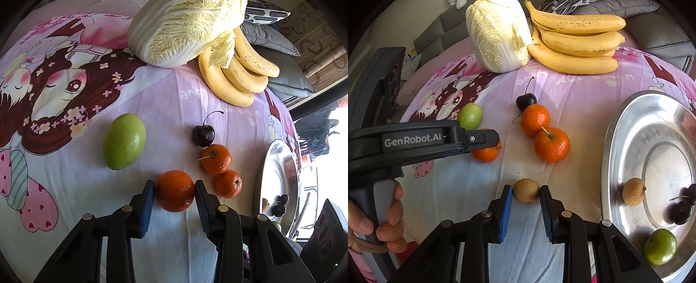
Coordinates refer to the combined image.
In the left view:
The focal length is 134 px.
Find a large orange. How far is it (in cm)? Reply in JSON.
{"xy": [175, 193], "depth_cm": 10.8}
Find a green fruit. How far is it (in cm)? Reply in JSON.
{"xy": [124, 141], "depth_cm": 10.6}
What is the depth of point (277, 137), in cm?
26.9
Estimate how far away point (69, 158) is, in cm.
10.4
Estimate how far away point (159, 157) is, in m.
0.142
